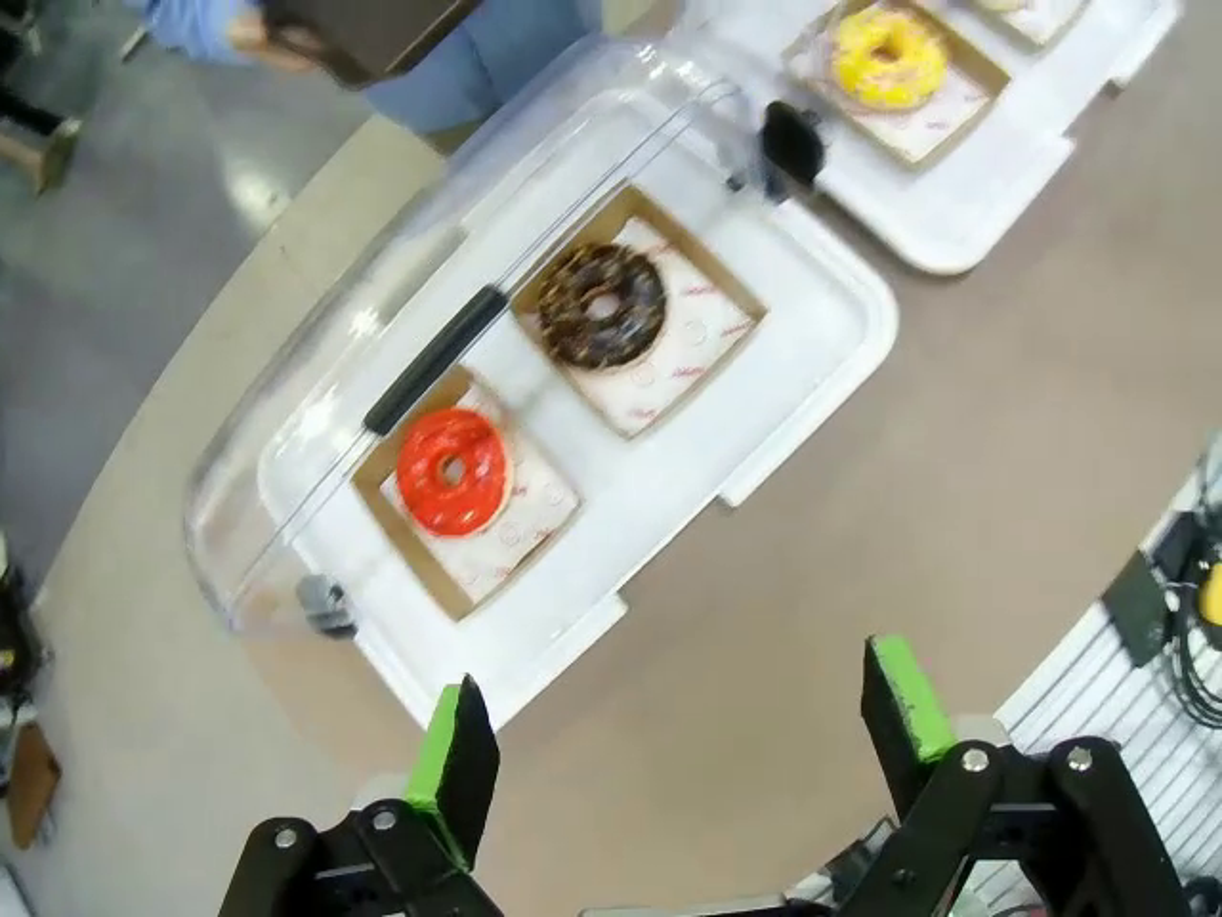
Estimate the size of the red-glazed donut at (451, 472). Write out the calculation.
Physical span ≈ 9.0 cm
Opposite edges: (453, 409), (453, 535)
Span in the image = 535 − 409 = 126 px
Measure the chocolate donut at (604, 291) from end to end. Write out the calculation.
Physical span ≈ 8.9 cm
Opposite edges: (539, 306), (665, 306)
Span in the image = 665 − 539 = 126 px
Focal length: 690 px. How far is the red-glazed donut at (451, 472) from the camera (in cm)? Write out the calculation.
Depth = focal length × physical span / span in the image = 690 × 9.0 / 126 = 49.3 cm
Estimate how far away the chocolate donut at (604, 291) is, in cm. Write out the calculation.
Depth = focal length × physical span / span in the image = 690 × 8.9 / 126 = 48.7 cm
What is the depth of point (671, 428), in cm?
48.2
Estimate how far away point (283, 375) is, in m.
0.365
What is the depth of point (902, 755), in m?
0.103
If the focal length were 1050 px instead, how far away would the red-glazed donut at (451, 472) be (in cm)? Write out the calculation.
Depth = focal length × physical span / span in the image = 1050 × 9.0 / 126 = 75.0 cm
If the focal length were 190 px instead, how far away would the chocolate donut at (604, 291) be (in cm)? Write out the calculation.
Depth = focal length × physical span / span in the image = 190 × 8.9 / 126 = 13.4 cm
